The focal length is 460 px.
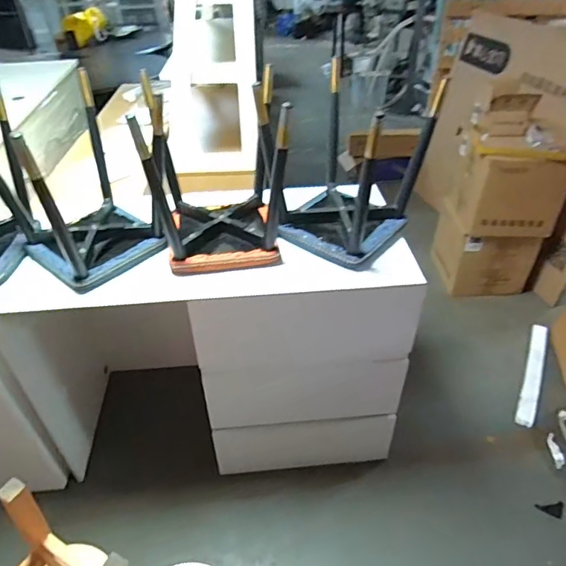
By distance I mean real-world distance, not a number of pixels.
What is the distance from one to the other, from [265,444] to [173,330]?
735 mm

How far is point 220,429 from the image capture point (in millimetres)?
1503

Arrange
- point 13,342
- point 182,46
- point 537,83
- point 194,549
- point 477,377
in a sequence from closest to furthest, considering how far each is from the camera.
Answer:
point 13,342
point 194,549
point 182,46
point 477,377
point 537,83

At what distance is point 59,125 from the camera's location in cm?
223.7

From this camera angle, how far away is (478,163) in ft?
6.756

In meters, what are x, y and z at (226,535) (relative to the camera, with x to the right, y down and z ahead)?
(-0.180, 0.800, 1.454)

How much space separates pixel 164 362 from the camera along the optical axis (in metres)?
2.078

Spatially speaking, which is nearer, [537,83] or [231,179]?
[231,179]

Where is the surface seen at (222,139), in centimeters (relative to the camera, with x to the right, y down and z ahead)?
(-27.8, -65.6, 210.3)

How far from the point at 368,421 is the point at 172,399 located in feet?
2.419

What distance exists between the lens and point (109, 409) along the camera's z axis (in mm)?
1689

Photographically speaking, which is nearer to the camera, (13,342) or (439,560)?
(13,342)

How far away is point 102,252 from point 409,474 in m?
1.235

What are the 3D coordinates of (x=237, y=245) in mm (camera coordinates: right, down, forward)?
(-131, -108, 1316)

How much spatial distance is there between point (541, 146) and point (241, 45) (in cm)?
136.7

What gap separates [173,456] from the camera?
1.723 m

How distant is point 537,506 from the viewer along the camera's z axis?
59.98 inches

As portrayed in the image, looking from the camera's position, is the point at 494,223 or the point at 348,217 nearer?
the point at 348,217

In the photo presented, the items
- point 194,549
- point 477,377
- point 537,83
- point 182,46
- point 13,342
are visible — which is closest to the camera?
point 13,342

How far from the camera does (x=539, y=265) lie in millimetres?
2332

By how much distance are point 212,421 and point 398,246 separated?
79.9 cm

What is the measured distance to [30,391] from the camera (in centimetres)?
131.6

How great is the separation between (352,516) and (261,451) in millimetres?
369
